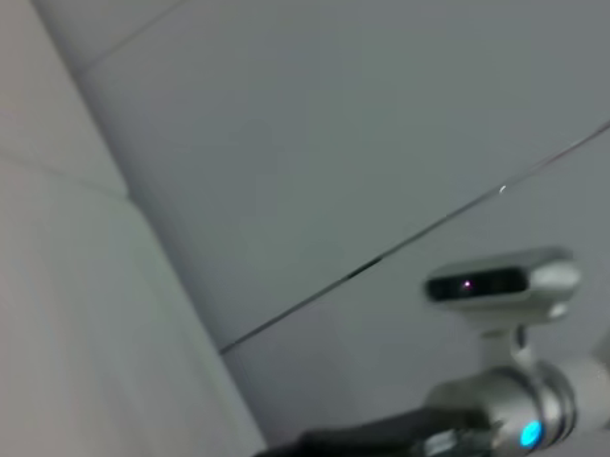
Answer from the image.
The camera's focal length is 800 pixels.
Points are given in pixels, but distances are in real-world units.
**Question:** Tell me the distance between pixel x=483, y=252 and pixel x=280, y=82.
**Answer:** 29 centimeters

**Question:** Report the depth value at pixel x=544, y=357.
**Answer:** 80 centimeters

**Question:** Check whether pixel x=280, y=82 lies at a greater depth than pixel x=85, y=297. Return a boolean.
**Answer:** true

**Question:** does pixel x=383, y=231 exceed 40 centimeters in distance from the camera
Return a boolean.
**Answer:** true

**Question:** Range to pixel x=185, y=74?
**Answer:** 93 centimeters

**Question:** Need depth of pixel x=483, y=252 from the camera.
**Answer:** 83 centimeters

